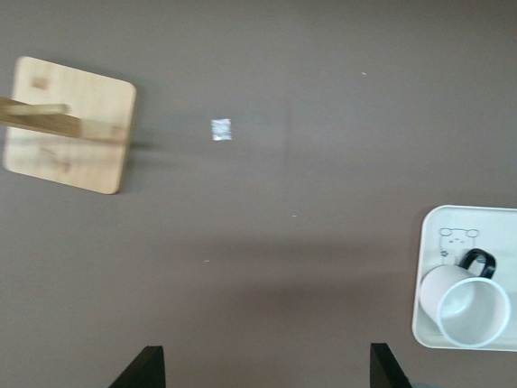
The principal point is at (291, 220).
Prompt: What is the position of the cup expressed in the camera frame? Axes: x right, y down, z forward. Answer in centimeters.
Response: [25.9, 12.2, 51.7]

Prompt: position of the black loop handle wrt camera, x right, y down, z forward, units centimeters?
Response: [25.7, 4.9, 49.4]

